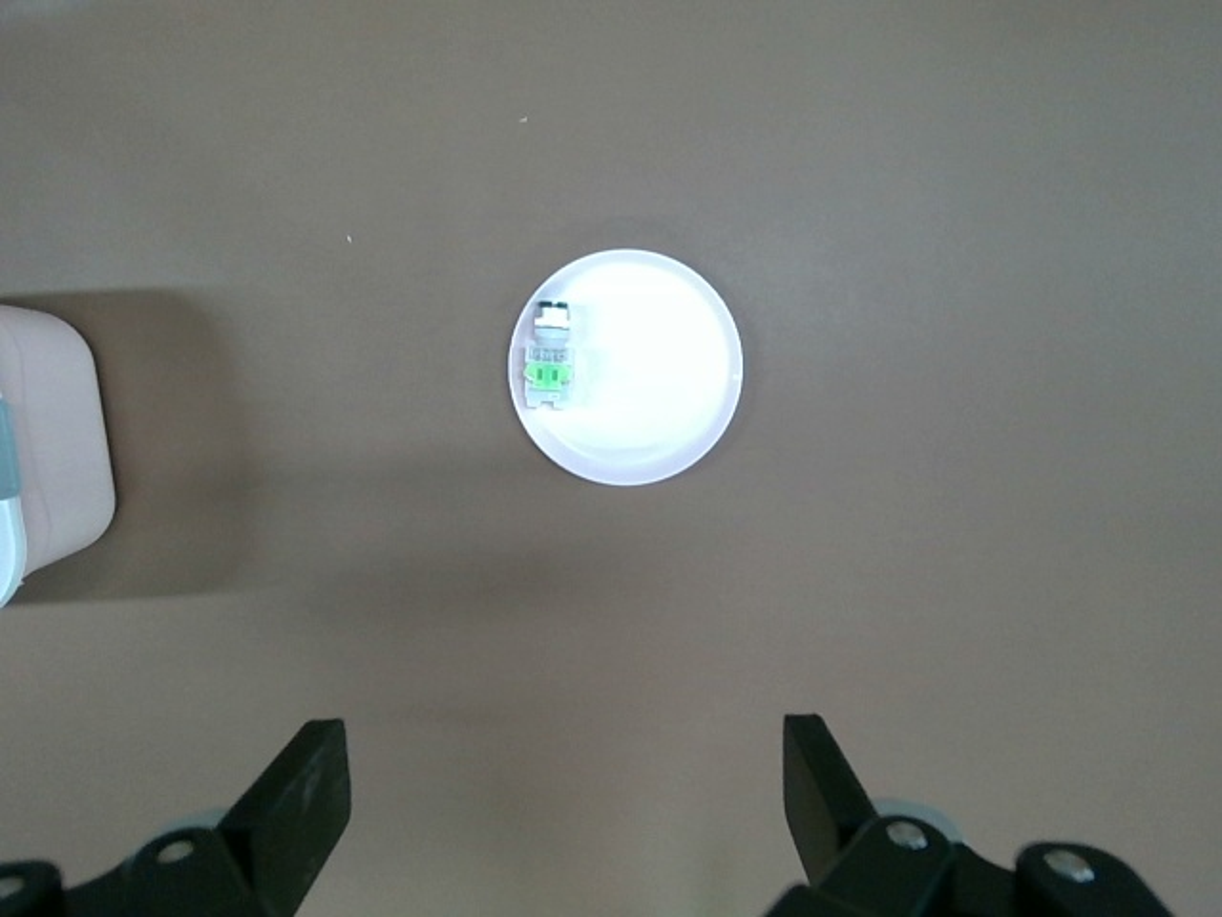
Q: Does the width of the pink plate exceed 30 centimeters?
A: No.
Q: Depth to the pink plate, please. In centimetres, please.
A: 59.1 centimeters.
